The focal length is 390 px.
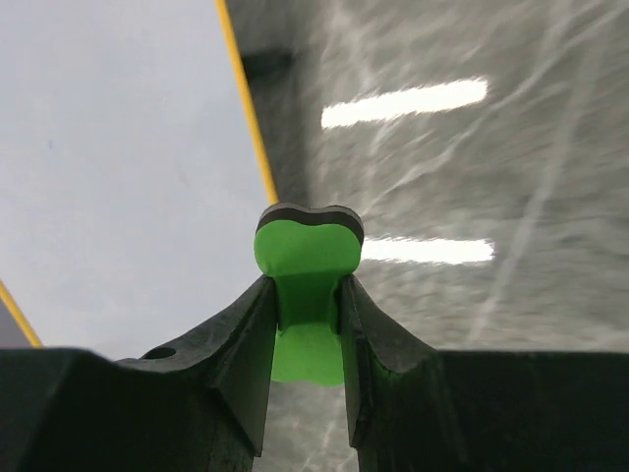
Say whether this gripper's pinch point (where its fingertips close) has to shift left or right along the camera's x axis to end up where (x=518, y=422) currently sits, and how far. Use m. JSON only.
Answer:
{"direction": "right", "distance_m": 0.021}

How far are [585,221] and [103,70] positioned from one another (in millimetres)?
276

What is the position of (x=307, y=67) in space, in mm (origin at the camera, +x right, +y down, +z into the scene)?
(-11, -119, 274)

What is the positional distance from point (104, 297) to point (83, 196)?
8.0cm

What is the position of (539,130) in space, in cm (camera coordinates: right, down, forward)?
(11.9, -5.7, 21.1)

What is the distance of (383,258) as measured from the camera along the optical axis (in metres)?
0.29

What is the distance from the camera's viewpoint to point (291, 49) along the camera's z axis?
27.6 cm

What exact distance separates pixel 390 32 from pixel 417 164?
0.08m

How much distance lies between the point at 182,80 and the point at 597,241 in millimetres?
248

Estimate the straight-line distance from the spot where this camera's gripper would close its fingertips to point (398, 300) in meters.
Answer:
0.16

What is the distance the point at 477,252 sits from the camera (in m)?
0.25

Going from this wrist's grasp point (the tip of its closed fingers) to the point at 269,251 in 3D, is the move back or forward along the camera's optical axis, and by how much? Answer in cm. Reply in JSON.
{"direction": "back", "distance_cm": 2.0}

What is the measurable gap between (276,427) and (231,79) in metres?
0.35

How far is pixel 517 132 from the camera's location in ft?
0.71

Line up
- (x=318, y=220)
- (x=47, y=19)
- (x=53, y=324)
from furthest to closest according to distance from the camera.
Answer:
(x=53, y=324) → (x=47, y=19) → (x=318, y=220)

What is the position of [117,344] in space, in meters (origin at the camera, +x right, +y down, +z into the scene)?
(-0.159, 0.085, 0.296)

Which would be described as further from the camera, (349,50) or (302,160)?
(302,160)

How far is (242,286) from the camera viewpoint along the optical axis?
293 millimetres

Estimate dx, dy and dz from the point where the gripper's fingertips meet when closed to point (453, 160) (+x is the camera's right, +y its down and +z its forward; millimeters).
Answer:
(87, -64, 91)

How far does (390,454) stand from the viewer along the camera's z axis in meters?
0.05

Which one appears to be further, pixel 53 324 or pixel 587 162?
pixel 53 324

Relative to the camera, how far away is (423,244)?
26.6cm

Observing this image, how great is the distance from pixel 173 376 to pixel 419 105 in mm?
229

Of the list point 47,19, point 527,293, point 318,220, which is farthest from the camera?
point 527,293

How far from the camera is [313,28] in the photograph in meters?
0.26

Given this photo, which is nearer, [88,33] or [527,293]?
[88,33]

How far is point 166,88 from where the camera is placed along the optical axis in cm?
21.7
